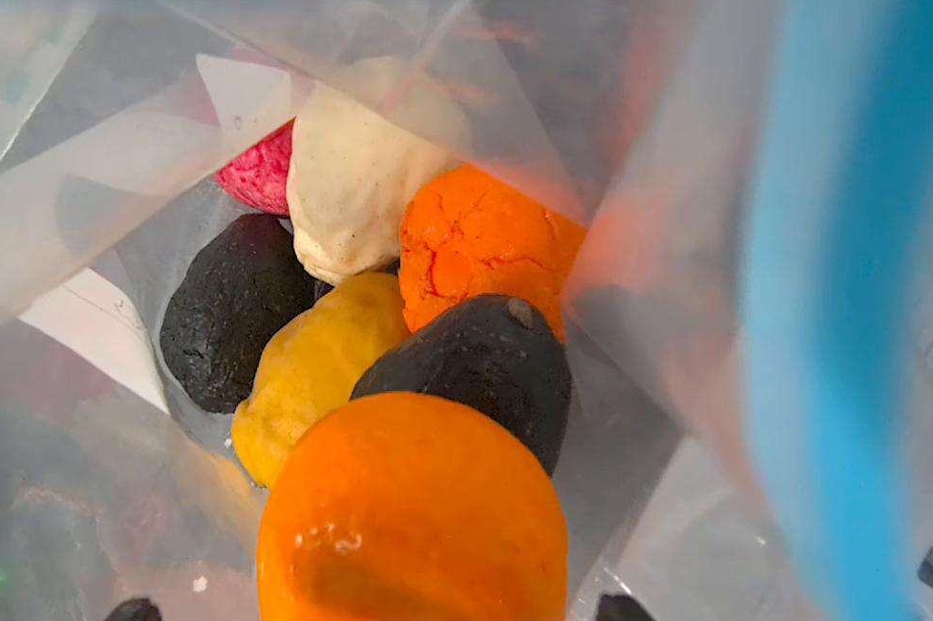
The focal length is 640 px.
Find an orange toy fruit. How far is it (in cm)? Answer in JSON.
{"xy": [415, 521], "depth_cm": 11.3}
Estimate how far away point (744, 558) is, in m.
0.192
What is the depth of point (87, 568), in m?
0.336
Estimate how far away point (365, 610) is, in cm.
11.0
